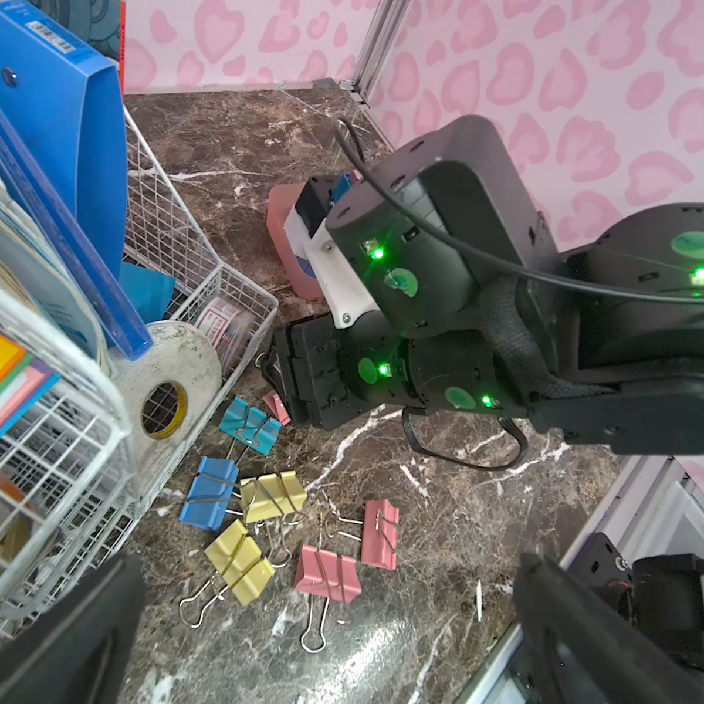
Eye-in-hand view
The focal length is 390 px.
Tell me how long the pink clip @ [327, 570] is, end to end.
Options: 9.8 centimetres | 3.0 centimetres | 1.6 centimetres | 5.4 centimetres
5.4 centimetres
